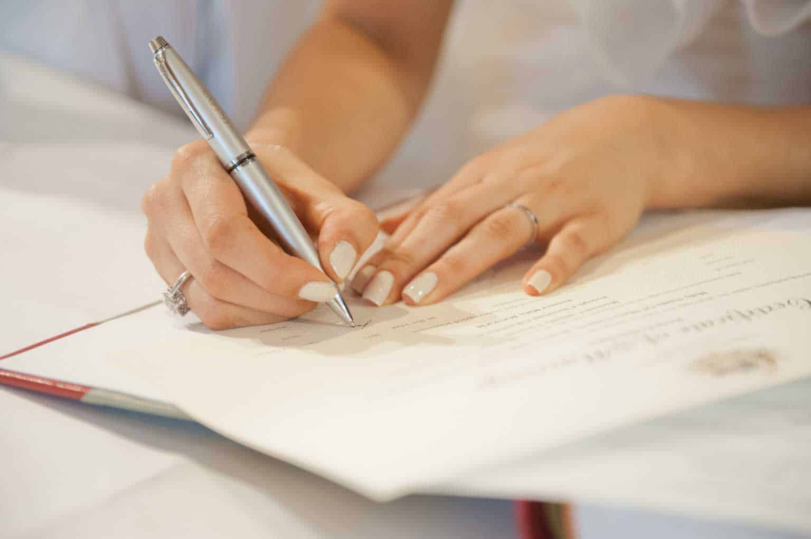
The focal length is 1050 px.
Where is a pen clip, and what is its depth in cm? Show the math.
Location: (181, 96)
Endpoints: (156, 53), (208, 138)
Size in pixels = sqrt((208 - 156)**2 + (138 - 53)**2) = 100 px
Physical size ~ 3.9 cm
Distance from the camera = focal length * physical size / size in pixels = 1050 * 3.9 / 100 = 41.0 cm
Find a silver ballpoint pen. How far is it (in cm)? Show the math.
Location: (239, 160)
Endpoints: (152, 40), (354, 325)
Size in pixels = sqrt((354 - 152)**2 + (325 - 40)**2) = 349 px
Physical size ~ 13.4 cm
Distance from the camera = focal length * physical size / size in pixels = 1050 * 13.4 / 349 = 40.3 cm
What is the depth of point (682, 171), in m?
0.509
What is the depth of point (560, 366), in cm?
34.4
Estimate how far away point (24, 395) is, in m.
0.377
